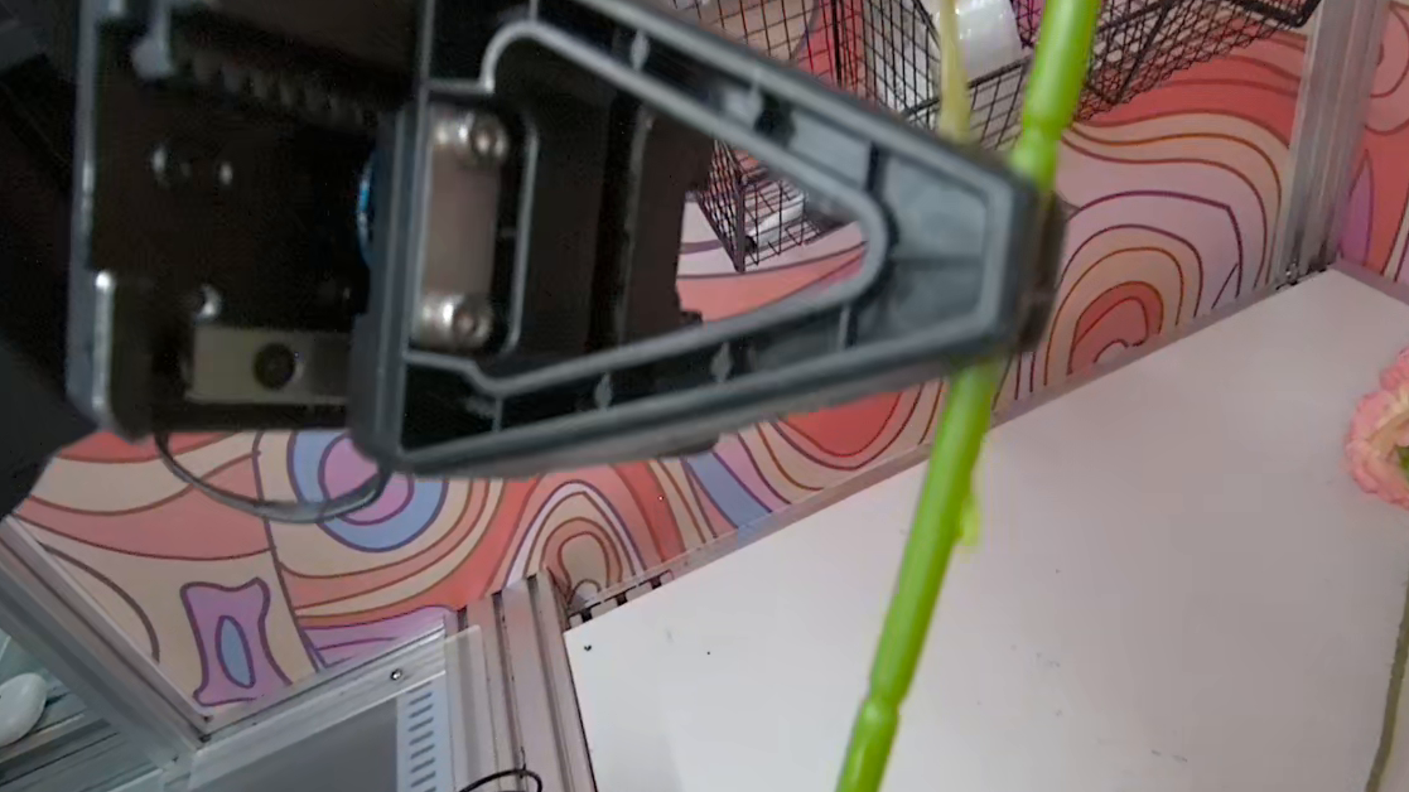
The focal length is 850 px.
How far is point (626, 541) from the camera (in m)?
0.704
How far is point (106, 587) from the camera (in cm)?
58.3
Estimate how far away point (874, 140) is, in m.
0.087
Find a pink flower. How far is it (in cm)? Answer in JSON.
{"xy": [1397, 414], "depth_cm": 53.8}
